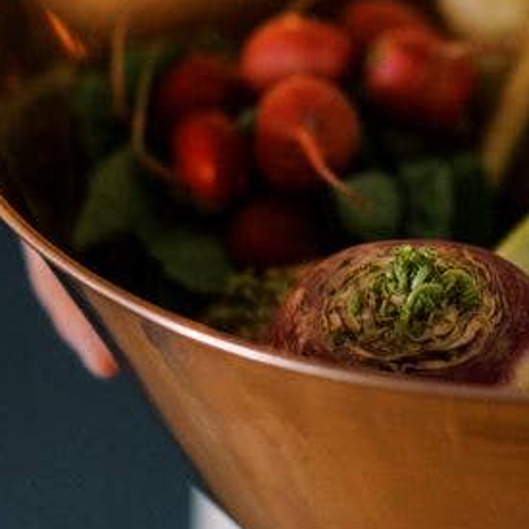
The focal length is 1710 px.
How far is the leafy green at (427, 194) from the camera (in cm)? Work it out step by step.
Opposite edges: (423, 159), (434, 239)
Actual size ≈ 2.8 cm
Size in pixels = √((434 − 423)² + (239 − 159)²) = 81 px
Depth = focal length × actual size / size in pixels = 1710 × 2.8 / 81 = 59.1 cm
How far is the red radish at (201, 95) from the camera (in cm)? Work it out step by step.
Opposite edges: (154, 95), (248, 94)
Actual size ≈ 3.4 cm
Size in pixels = √((248 − 154)² + (95 − 94)²) = 94 px
Depth = focal length × actual size / size in pixels = 1710 × 3.4 / 94 = 61.9 cm
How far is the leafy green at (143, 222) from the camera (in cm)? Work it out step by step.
Opposite edges: (96, 166), (221, 293)
Actual size ≈ 6.0 cm
Size in pixels = √((221 − 96)² + (293 − 166)²) = 178 px
Depth = focal length × actual size / size in pixels = 1710 × 6.0 / 178 = 57.6 cm
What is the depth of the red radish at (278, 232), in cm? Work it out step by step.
Opposite edges: (229, 233), (317, 233)
Actual size ≈ 3.0 cm
Size in pixels = 317 − 229 = 88 px
Depth = focal length × actual size / size in pixels = 1710 × 3.0 / 88 = 58.3 cm
